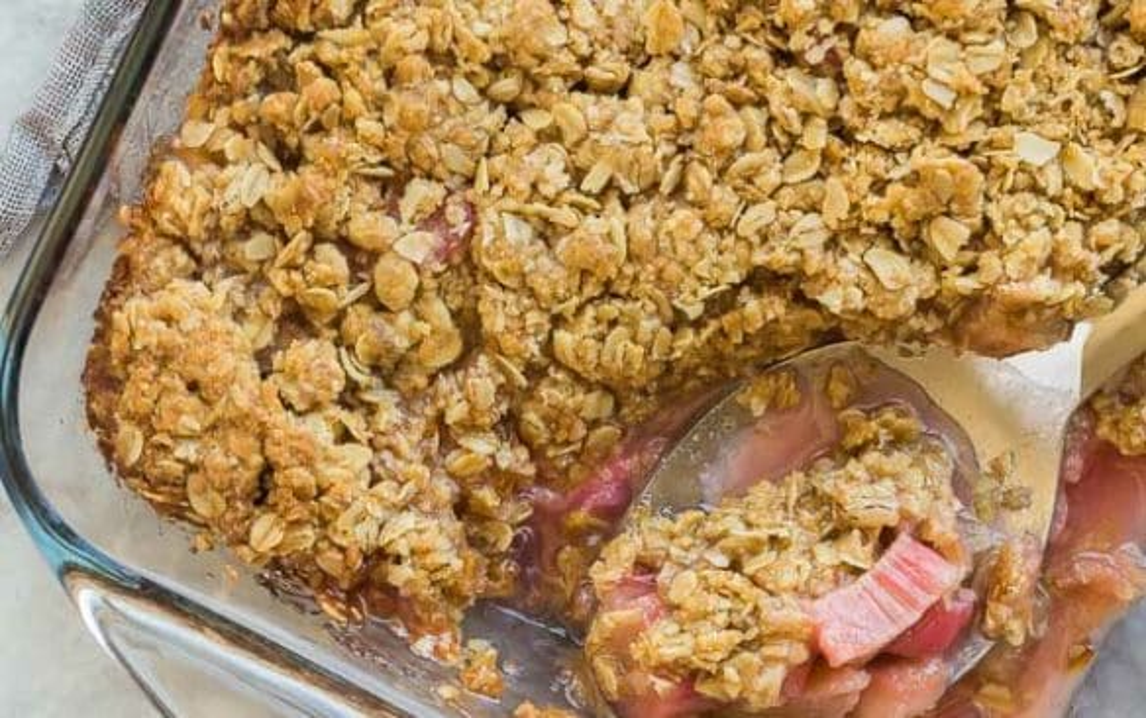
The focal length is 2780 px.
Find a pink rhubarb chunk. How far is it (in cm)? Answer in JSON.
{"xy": [882, 601], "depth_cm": 44.0}
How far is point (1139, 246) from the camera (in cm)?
43.3
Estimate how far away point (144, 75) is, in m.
0.434
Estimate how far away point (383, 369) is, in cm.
43.6
